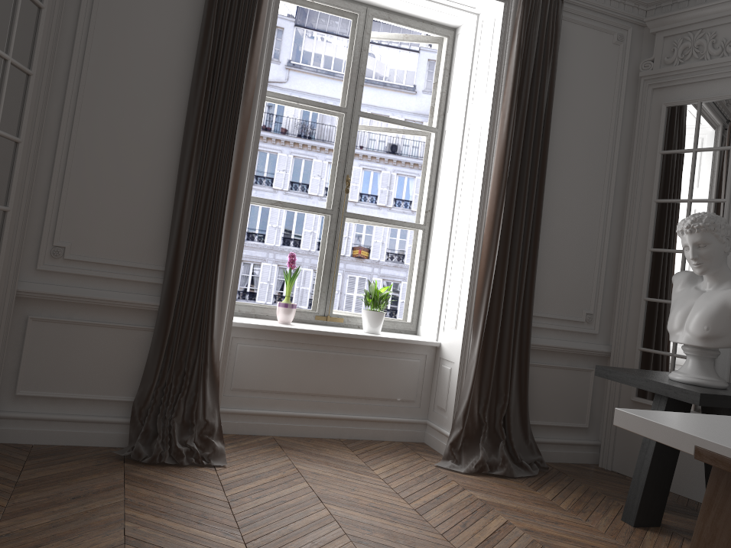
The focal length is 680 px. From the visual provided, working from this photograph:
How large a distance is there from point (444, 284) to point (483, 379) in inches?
29.4

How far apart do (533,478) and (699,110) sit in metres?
2.58

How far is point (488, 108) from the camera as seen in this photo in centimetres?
443

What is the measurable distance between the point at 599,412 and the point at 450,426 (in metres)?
1.16

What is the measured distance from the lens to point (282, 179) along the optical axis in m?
7.54

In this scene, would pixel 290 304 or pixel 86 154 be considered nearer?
pixel 86 154

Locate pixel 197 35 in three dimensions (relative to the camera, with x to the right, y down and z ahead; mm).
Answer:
(-949, -1347, 3744)

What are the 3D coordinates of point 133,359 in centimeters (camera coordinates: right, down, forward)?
(-126, 46, 372)

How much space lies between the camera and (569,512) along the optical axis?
3622mm

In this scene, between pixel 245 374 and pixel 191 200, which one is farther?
pixel 245 374

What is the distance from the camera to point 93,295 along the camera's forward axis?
3598mm

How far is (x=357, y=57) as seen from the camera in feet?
15.6

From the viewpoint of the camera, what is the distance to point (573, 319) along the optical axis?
4.66 m

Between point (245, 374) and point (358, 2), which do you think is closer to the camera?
point (245, 374)

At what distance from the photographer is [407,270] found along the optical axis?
25.9ft

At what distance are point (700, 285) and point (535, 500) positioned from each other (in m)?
1.48

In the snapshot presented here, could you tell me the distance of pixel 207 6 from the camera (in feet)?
12.1

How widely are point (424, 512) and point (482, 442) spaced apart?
98 cm

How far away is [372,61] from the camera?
7759 millimetres

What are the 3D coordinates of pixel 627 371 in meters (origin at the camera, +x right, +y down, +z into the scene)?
(1.46, 0.54, 3.81)

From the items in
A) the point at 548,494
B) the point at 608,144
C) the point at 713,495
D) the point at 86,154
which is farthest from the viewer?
the point at 608,144

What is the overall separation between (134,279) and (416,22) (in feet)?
9.07

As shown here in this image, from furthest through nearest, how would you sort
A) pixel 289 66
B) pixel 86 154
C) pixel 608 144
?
1. pixel 289 66
2. pixel 608 144
3. pixel 86 154
